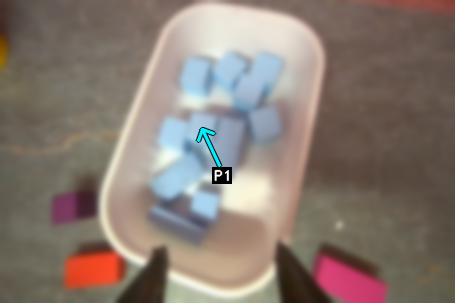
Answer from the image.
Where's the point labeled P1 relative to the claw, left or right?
Pretty sure it's left.
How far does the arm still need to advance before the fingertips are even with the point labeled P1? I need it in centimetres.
Around 12.8 centimeters forward.
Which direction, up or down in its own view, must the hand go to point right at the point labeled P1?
Up, in the camera frame.
